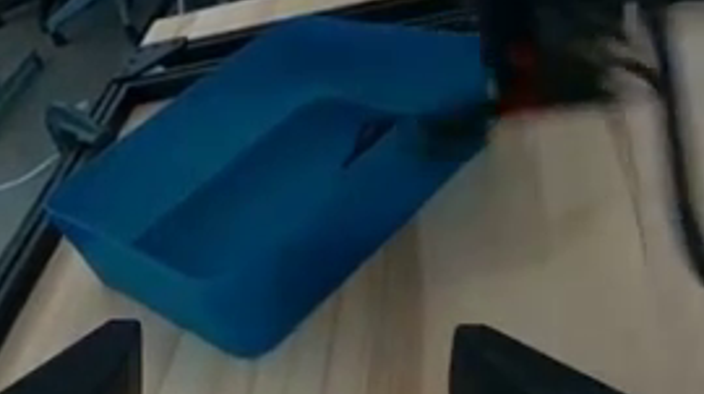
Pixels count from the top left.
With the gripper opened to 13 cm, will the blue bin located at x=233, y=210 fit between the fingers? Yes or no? No
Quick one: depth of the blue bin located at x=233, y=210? 60.0 cm
